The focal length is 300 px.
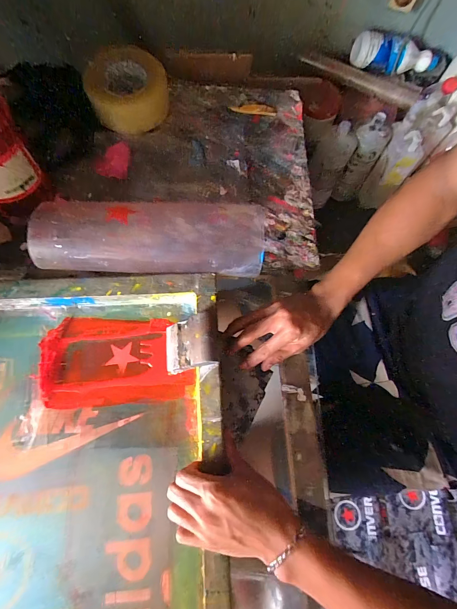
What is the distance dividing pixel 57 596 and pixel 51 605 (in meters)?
0.010

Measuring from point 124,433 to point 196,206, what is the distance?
0.356m

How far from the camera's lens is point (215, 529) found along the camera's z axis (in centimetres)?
28.9

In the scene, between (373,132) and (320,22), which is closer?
(373,132)

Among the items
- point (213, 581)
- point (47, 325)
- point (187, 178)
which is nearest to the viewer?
point (213, 581)

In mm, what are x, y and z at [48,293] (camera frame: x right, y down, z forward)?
(-240, -15, 400)

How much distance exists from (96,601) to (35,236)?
0.429m

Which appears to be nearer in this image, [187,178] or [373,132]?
[187,178]

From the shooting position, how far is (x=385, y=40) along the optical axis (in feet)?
2.287

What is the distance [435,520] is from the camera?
2.959ft

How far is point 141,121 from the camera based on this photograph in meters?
0.537

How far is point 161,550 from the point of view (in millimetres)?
347

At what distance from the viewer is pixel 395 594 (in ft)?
0.874

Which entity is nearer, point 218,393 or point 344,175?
point 218,393

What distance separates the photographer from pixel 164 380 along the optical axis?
1.327 feet

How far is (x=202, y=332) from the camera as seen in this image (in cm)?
34.9

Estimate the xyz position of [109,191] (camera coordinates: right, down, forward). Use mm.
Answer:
(-203, -191, 511)

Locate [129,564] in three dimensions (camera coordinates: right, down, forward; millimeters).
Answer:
(-114, 297, 344)

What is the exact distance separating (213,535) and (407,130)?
0.814m

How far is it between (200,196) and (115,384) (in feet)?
1.058

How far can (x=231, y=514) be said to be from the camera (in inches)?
11.42

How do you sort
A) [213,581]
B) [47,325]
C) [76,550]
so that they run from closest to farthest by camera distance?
[213,581] < [76,550] < [47,325]

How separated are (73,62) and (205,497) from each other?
112.5 cm
